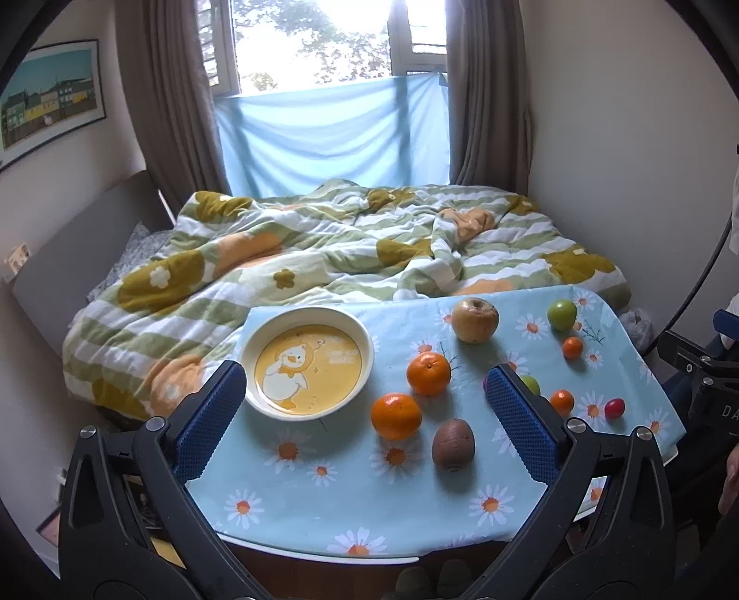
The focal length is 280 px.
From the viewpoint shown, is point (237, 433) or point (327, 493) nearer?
point (327, 493)

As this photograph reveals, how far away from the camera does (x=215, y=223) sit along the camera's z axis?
1.00 m

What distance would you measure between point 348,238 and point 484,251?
47.9 cm

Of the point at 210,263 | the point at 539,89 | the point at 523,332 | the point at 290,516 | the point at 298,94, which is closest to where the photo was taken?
the point at 290,516

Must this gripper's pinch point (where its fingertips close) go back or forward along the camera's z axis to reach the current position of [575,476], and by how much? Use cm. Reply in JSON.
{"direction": "back", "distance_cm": 8.7}

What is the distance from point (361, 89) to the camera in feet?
4.21

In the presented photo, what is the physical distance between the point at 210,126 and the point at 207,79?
271mm

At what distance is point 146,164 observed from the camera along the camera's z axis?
1.14 meters

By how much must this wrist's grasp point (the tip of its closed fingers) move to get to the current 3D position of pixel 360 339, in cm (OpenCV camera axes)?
(-1.0, 4.9, 28.4)

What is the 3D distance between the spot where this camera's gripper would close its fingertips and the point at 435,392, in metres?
0.24

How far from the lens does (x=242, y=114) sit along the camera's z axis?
1274mm

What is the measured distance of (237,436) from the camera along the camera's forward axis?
31.5cm

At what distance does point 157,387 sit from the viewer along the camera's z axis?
57.9 cm

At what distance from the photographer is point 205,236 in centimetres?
97.7

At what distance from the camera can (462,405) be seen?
33.6 cm

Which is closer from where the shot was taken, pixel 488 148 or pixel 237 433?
pixel 237 433

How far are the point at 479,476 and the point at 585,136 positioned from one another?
1.26m

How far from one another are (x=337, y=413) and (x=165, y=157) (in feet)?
5.19

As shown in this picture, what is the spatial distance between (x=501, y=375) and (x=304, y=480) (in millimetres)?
291

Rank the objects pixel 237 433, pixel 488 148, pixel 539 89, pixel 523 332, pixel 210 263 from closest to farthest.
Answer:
1. pixel 237 433
2. pixel 523 332
3. pixel 210 263
4. pixel 539 89
5. pixel 488 148

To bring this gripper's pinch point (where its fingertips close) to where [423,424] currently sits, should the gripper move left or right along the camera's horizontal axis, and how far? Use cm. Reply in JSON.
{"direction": "right", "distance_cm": 7.1}

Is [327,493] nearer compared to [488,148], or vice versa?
[327,493]

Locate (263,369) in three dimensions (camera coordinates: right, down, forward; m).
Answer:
(-0.158, 0.131, 0.398)

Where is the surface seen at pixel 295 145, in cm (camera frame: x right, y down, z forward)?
(-40.6, -77.3, 143.7)

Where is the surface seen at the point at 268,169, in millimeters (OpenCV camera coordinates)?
(-577, -660, 1499)

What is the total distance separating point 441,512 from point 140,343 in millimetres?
852

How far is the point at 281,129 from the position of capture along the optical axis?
1.37 m
